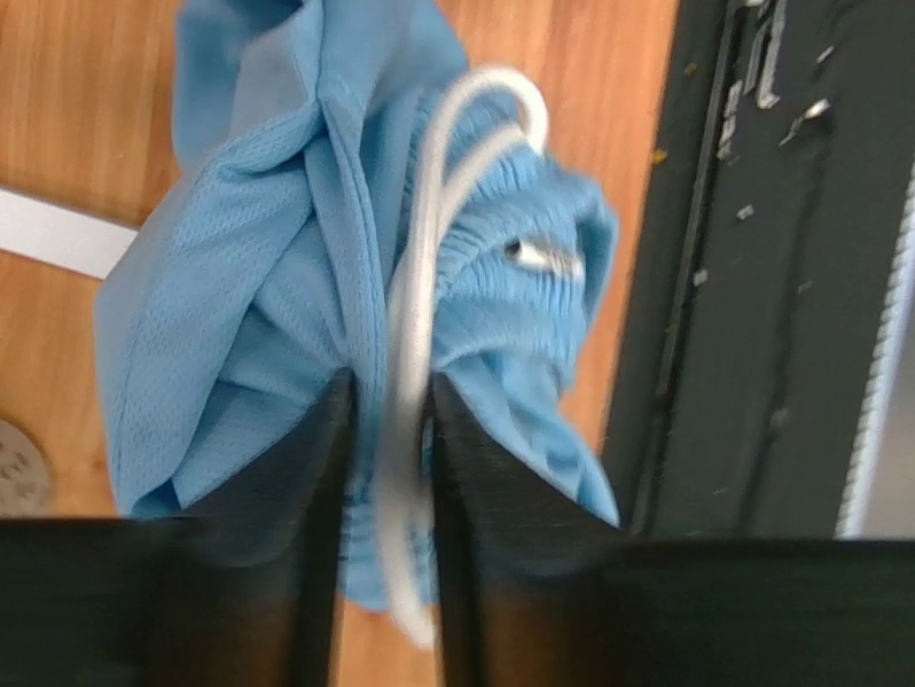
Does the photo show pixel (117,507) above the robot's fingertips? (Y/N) N.
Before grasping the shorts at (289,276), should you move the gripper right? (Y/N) N.
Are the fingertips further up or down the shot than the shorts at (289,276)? Down.
